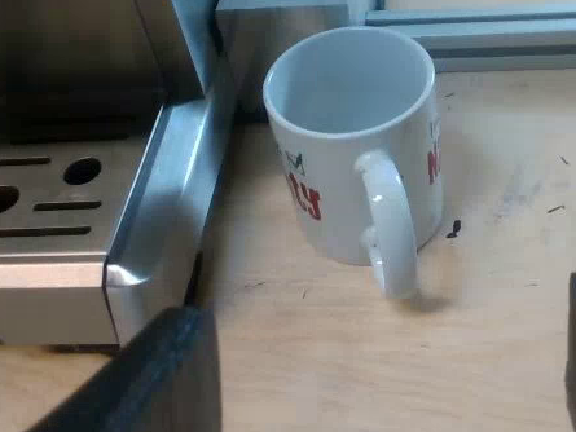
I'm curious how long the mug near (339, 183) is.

12 centimetres.

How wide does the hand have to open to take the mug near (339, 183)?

8 centimetres.

